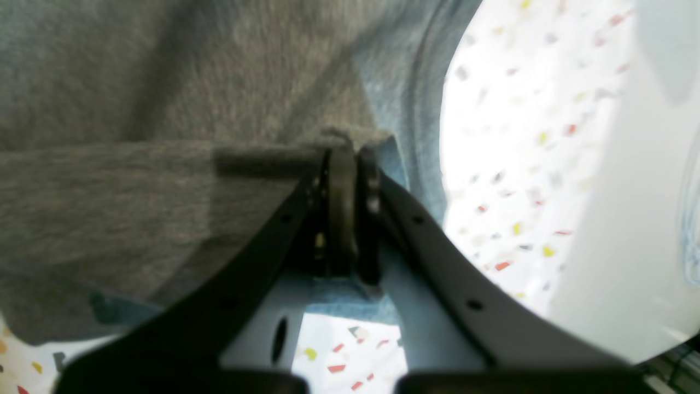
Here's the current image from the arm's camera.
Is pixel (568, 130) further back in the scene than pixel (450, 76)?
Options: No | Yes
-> Yes
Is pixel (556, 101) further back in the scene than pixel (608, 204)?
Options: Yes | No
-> No
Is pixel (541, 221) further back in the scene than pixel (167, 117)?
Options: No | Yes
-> Yes
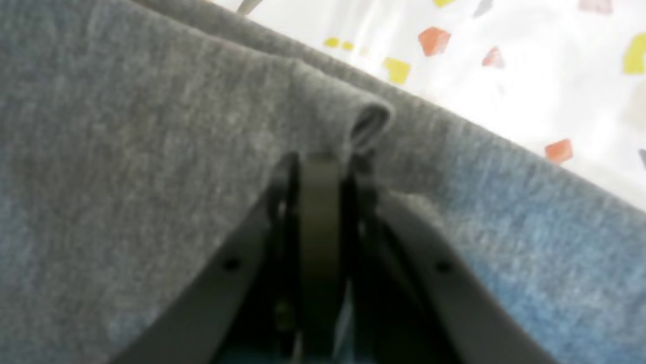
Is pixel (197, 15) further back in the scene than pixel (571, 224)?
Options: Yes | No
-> Yes
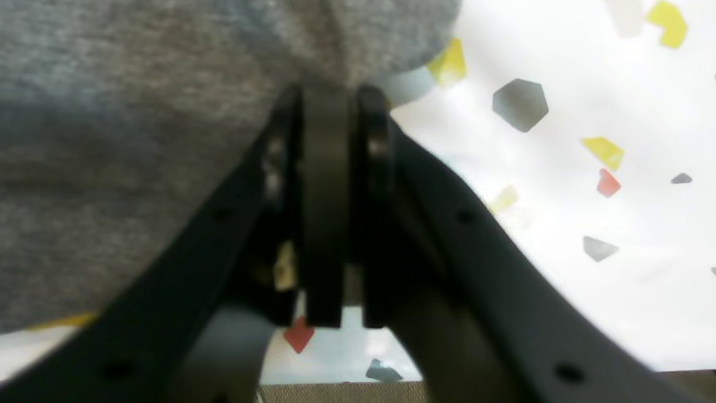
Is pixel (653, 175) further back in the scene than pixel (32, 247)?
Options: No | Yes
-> Yes
